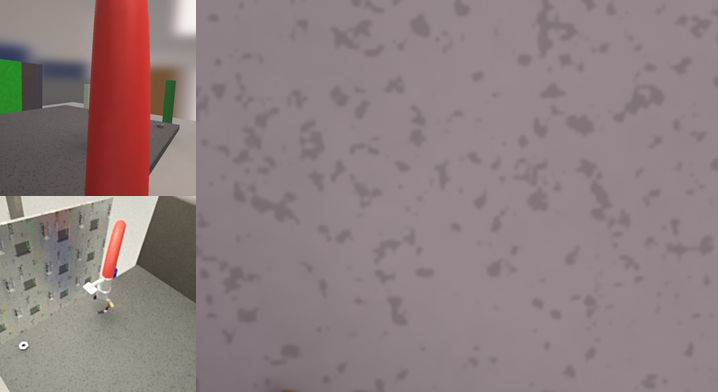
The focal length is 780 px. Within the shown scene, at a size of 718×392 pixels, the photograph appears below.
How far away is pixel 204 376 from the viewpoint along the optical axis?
0.22 m

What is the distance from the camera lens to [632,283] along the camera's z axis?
0.24 meters

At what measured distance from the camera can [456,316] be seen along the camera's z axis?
0.767ft

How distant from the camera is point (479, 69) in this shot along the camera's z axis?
22.8cm

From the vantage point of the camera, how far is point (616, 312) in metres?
0.24
